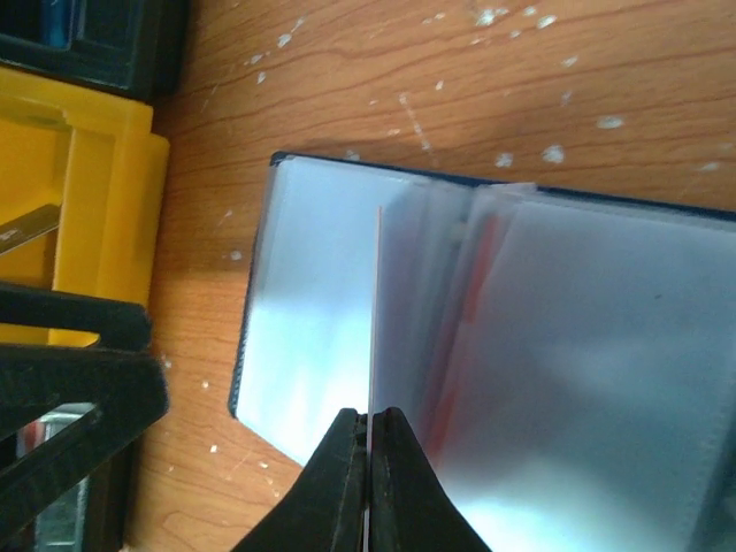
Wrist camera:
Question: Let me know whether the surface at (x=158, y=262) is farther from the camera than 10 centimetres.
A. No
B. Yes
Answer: B

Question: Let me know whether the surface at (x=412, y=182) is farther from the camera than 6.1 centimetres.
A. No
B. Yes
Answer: B

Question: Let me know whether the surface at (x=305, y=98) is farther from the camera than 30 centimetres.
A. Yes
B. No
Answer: B

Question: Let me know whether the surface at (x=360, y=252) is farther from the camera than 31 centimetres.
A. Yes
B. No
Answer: B

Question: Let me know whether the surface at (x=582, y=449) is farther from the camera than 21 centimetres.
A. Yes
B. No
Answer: B

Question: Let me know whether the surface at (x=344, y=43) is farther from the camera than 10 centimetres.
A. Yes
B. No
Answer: A

